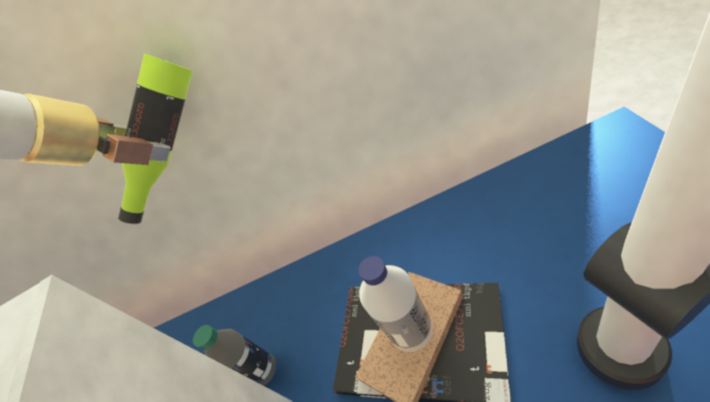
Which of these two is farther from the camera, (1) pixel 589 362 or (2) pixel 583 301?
(2) pixel 583 301

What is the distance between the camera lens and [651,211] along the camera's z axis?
0.266 m

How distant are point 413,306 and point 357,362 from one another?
17.1 cm

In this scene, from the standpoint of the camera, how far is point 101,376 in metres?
0.283

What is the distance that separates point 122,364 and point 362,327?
0.353m

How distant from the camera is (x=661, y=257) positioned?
0.920 feet

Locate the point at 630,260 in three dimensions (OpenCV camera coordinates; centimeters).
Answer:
(22.7, 4.9, 31.1)

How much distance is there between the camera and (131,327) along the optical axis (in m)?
0.342

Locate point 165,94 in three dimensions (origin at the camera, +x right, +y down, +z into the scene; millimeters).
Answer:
(-247, -139, 490)

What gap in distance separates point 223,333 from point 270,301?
0.172m

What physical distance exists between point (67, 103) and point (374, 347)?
0.488 metres

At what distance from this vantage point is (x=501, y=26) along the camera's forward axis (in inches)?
25.38

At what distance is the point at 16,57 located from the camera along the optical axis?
0.492 metres

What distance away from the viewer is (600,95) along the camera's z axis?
1885 mm

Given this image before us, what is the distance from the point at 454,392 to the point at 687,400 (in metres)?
0.253

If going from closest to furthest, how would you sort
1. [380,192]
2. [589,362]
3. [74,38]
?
[589,362] < [74,38] < [380,192]

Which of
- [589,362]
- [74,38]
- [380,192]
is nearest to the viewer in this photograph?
[589,362]

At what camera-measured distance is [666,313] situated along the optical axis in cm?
29.9

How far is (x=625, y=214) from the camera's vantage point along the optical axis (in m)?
0.576

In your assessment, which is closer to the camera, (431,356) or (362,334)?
(431,356)

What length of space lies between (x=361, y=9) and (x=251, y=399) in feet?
1.839

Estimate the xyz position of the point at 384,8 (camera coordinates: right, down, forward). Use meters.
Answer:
(0.045, -0.293, 0.574)

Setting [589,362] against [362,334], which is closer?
[589,362]
